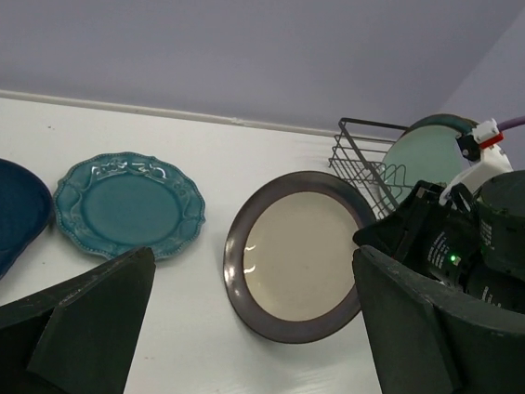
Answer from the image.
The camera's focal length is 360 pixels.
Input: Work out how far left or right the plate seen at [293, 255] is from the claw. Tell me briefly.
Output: Estimate: 40 millimeters to the right.
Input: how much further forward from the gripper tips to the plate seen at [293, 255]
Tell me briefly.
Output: Looks like 175 millimeters.
